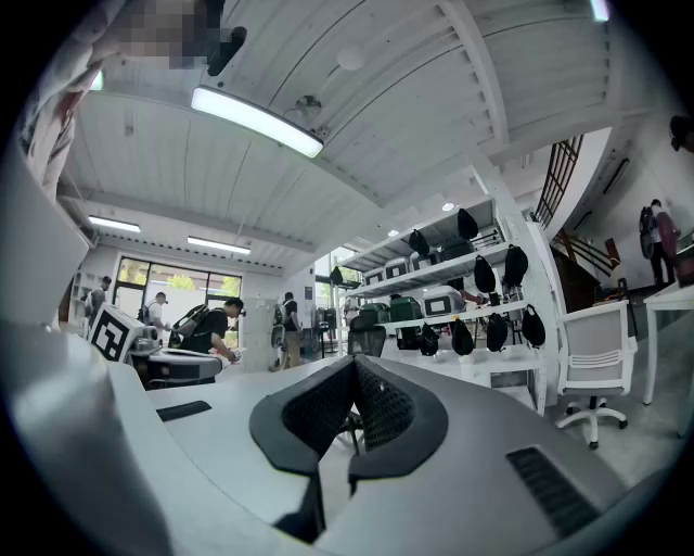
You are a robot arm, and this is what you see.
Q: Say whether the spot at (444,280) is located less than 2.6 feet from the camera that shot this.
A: no
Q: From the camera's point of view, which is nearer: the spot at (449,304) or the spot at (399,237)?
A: the spot at (449,304)
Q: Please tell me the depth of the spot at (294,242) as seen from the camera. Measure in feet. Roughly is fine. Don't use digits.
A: eleven feet
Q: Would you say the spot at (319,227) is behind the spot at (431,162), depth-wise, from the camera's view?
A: yes
